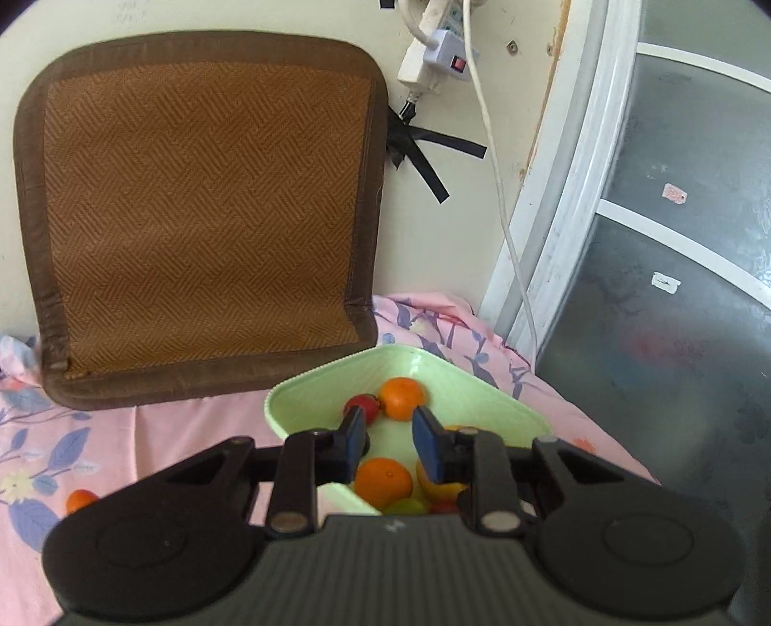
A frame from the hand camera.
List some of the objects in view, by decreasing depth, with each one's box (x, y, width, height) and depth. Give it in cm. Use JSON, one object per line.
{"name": "orange fruit", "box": [377, 377, 49, 44], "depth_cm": 30.2}
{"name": "red fruit", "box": [343, 394, 38, 32], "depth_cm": 28.8}
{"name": "brown woven seat cushion", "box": [14, 32, 373, 377], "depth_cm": 28.6}
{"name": "white plug adapter", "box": [423, 30, 56, 51], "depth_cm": 28.0}
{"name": "light green plastic basket", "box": [265, 345, 286, 170], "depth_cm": 27.0}
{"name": "orange fruit", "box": [353, 457, 60, 54], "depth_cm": 21.0}

